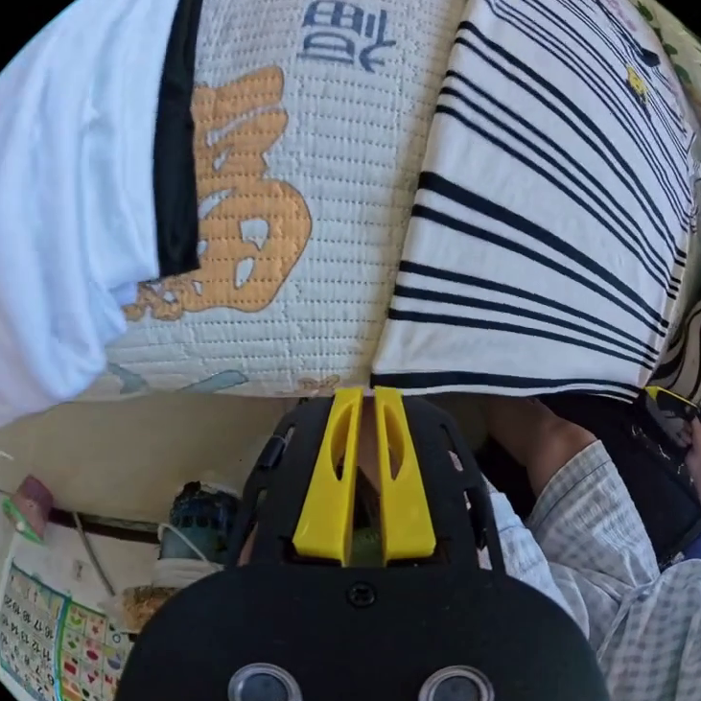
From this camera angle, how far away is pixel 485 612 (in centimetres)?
3.3

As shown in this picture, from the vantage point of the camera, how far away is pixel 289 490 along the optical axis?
0.071 m

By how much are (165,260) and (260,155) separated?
82 mm

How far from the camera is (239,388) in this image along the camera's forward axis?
20.1 cm

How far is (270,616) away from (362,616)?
1.9cm

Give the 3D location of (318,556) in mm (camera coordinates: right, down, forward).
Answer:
(-9, 51, 55)

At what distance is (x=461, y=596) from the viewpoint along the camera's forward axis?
0.121 ft

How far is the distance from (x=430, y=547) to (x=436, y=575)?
1.1 centimetres

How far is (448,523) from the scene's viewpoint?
0.193 ft

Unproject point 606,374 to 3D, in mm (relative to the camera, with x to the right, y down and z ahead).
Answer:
(401, 24, 303)

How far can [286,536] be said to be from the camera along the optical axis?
5.9cm

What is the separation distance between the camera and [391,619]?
3.5 cm

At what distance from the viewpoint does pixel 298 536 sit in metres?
0.058

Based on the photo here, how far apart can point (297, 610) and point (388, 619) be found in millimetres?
19

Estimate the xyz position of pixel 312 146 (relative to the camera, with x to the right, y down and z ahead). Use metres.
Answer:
(-0.025, -0.125, 0.140)

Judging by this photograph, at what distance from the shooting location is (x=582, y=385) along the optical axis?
294mm

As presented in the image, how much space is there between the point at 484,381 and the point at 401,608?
0.242 meters
